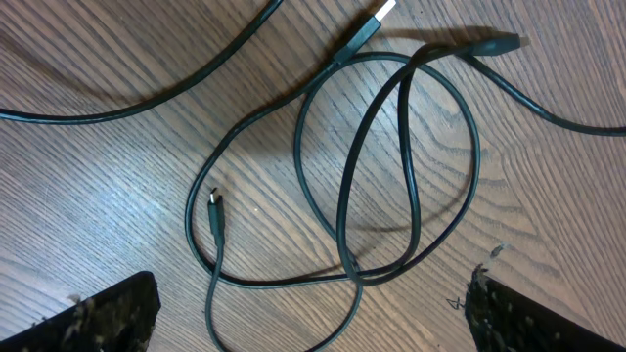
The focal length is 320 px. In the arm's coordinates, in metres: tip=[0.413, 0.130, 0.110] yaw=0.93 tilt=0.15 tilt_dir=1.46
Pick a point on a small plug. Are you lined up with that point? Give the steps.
Small plug: at (213, 207)
Where the gripper would land: (289, 162)
Gap right in the picture ≈ -0.048 m
Gap up in the picture ≈ -0.027 m
Picture right, in the arm's axes = (cos(yaw), sin(yaw)) = (cos(0.93), sin(0.93)) = (0.598, 0.802)
Picture up, in the arm's axes = (-sin(yaw), cos(yaw)) = (-0.802, 0.598)
Move = gap right · picture right + gap up · picture up = -0.048 · (0.598, 0.802) + (-0.027) · (-0.802, 0.598) = (-0.007, -0.055) m
Target = tip + move = (0.413, 0.130) + (-0.007, -0.055) = (0.406, 0.075) m
Distance to move = √((-0.007)² + (-0.055)²) = 0.055 m
Lined up (within 0.02 m)? 0.055 ≥ 0.02, so no
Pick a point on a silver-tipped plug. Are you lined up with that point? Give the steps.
Silver-tipped plug: at (379, 17)
Where the gripper would land: (289, 162)
Gap right in the picture ≈ 0.045 m
Gap up in the picture ≈ 0.082 m
Picture right, in the arm's axes = (cos(yaw), sin(yaw)) = (cos(0.93), sin(0.93)) = (0.598, 0.802)
Picture up, in the arm's axes = (-sin(yaw), cos(yaw)) = (-0.802, 0.598)
Move = gap right · picture right + gap up · picture up = 0.045 · (0.598, 0.802) + 0.082 · (-0.802, 0.598) = (-0.039, 0.085) m
Target = tip + move = (0.413, 0.130) + (-0.039, 0.085) = (0.374, 0.215) m
Distance to move = √((-0.039)² + 0.085²) = 0.094 m
Lined up (within 0.02 m)? 0.094 ≥ 0.02, so no
